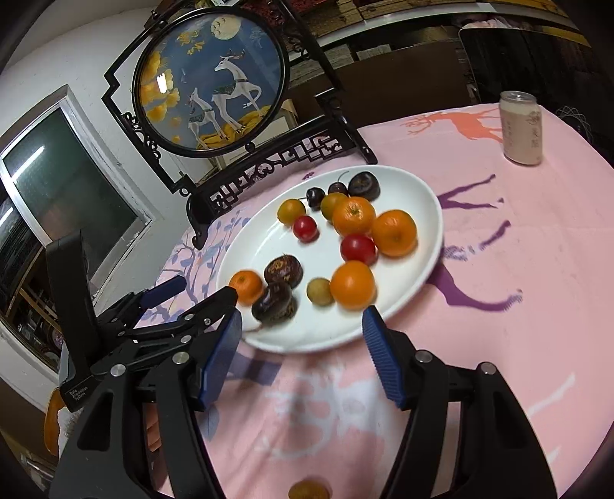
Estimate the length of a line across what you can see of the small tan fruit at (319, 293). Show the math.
True size ~ 2.6 cm
Endpoints: (315, 277), (322, 306)
Size in pixels = sqrt((322 - 315)**2 + (306 - 277)**2) = 30 px
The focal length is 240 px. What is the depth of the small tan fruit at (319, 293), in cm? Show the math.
Distance = focal length * true size / size in pixels = 240 * 2.6 / 30 = 20.8 cm
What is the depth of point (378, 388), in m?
0.14
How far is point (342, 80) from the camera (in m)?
0.85
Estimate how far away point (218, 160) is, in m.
1.35
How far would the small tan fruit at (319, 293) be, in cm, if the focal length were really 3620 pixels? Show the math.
Distance = focal length * true size / size in pixels = 3620 * 2.6 / 30 = 313.7 cm
